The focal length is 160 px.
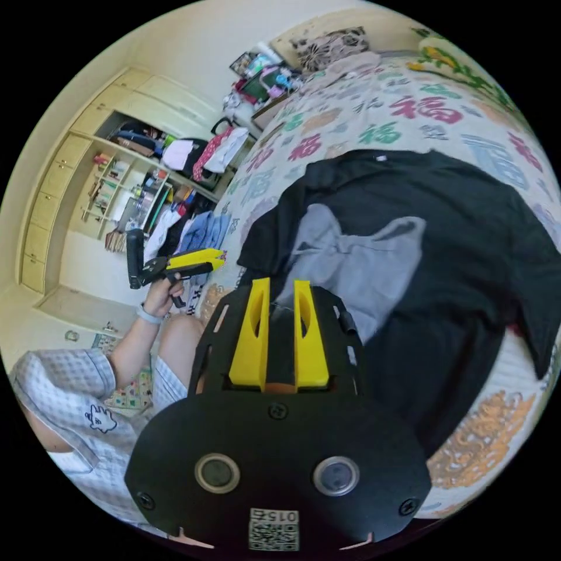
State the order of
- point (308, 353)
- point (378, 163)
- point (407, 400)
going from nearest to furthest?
1. point (308, 353)
2. point (407, 400)
3. point (378, 163)

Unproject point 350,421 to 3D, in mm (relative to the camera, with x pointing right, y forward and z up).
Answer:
(23, 40, -45)

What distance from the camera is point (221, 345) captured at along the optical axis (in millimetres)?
71

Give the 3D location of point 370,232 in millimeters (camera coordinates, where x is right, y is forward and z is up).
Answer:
(133, 219, 78)

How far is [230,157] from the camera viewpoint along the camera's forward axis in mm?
1043

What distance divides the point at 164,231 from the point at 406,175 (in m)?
0.671

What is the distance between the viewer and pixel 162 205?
169.8 centimetres

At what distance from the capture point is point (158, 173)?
1.443 meters

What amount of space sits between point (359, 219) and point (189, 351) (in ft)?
1.779

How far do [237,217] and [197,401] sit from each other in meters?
0.579

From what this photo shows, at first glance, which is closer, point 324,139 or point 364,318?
point 364,318

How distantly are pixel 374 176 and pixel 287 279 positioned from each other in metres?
0.253

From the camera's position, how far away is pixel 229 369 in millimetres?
62

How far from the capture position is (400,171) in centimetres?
19.6

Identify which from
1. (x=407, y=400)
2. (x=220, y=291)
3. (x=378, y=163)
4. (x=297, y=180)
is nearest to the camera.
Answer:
(x=407, y=400)

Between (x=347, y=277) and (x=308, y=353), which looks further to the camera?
(x=347, y=277)

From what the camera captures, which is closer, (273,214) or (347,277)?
(347,277)

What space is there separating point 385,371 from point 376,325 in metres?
0.062

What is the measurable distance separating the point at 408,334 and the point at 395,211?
174 mm

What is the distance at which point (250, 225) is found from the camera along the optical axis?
463mm

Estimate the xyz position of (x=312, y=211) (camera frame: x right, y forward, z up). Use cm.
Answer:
(6.3, 31.0, 14.7)

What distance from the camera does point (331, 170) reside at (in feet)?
0.960

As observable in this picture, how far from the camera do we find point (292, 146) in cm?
45.7
